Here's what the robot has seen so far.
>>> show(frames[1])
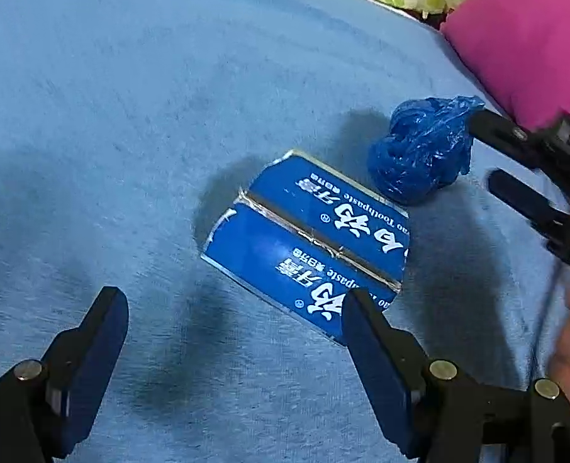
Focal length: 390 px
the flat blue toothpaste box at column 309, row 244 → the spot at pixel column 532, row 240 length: 26.7 centimeters.
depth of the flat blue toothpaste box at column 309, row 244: 17.1 centimeters.
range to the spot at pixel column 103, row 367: 8.4 centimeters.
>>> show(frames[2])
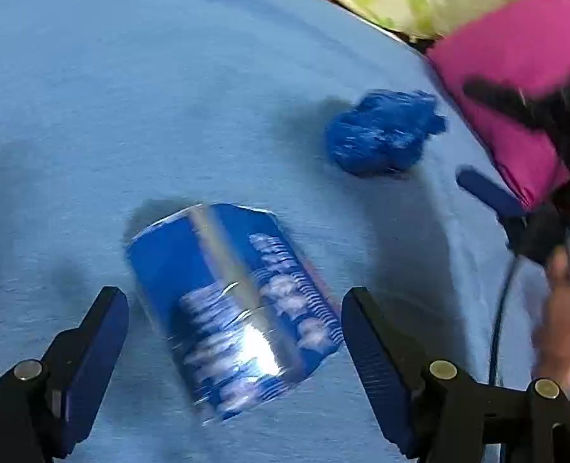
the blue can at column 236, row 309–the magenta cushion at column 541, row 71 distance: 56.1 centimeters.
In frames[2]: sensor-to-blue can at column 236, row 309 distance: 13.9 centimeters.
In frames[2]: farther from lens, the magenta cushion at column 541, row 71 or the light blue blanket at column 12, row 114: The magenta cushion.
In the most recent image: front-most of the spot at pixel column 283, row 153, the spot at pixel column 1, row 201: The spot at pixel column 1, row 201.
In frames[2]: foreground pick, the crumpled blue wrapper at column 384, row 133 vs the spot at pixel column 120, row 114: The spot at pixel column 120, row 114.
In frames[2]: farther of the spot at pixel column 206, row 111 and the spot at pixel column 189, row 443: The spot at pixel column 206, row 111.
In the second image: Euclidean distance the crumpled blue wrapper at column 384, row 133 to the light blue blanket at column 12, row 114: 23.7 centimeters.
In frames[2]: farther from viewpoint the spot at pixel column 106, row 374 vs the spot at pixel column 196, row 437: The spot at pixel column 196, row 437.
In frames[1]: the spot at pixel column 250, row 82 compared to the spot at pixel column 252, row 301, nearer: The spot at pixel column 252, row 301.
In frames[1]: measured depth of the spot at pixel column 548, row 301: 27.4 centimeters.
